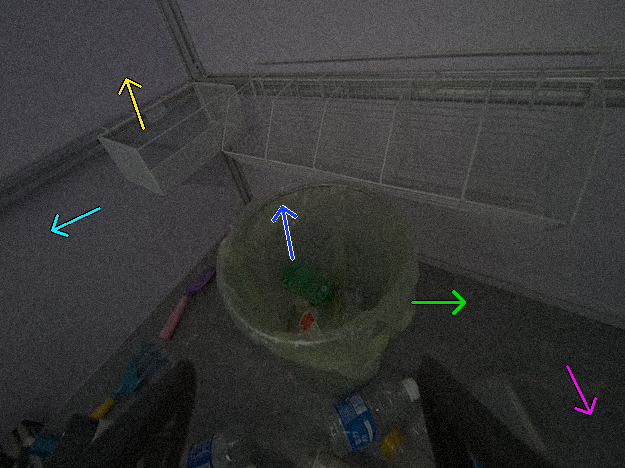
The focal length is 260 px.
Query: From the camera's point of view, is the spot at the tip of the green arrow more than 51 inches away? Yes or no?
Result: No.
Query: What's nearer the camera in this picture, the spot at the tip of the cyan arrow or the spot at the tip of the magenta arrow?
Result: The spot at the tip of the magenta arrow.
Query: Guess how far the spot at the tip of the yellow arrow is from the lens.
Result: 21.6 inches.
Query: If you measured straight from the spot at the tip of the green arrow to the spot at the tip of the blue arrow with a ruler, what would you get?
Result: 17.0 inches.
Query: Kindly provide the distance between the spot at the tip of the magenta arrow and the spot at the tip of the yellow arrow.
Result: 40.2 inches.
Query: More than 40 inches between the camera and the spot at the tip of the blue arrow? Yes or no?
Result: No.
